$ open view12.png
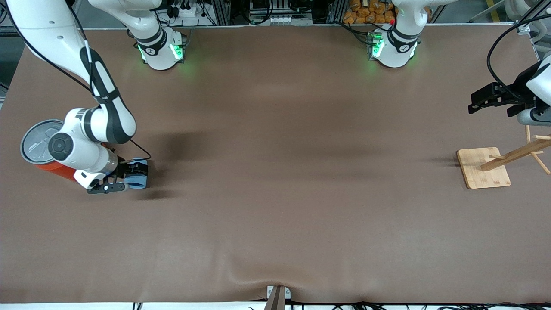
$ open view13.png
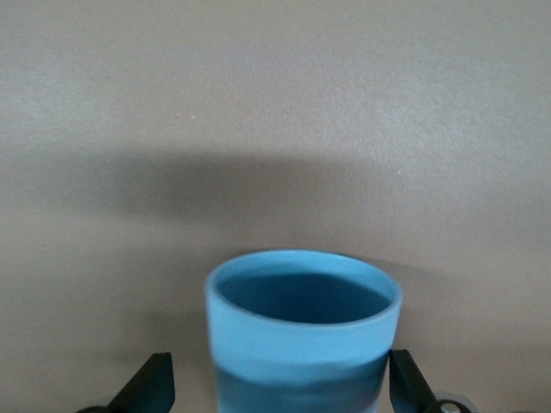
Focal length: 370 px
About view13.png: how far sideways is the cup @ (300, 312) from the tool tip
Something like 0.8 cm right.
